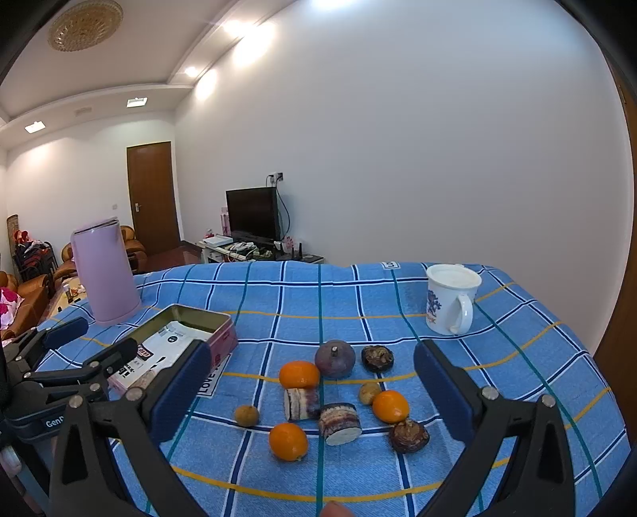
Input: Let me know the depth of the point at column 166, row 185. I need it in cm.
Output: 372.8 centimeters
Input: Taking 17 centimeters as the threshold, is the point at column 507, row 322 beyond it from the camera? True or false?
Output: true
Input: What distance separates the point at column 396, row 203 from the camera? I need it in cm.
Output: 132.7 centimeters
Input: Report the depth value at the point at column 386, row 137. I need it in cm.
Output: 122.3 centimeters
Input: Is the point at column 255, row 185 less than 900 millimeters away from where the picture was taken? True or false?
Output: false
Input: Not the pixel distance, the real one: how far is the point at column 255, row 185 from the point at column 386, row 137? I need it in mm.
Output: 1370 millimeters
